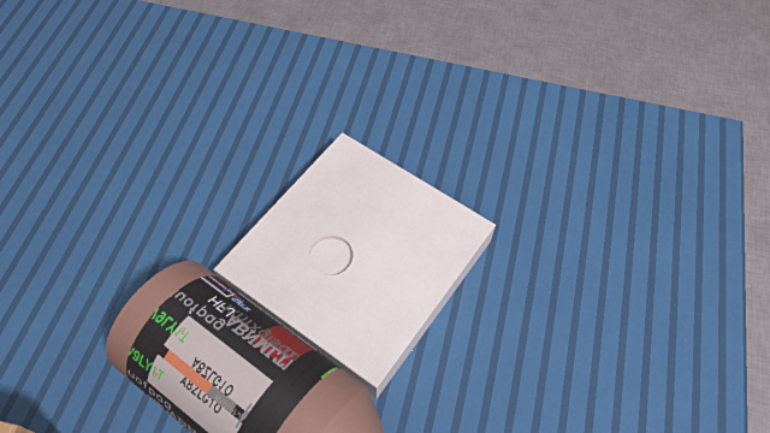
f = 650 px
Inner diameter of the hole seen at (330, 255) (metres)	0.03
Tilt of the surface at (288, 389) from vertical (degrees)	80
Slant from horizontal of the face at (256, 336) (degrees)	30
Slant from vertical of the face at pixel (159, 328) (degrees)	75
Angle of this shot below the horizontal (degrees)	60
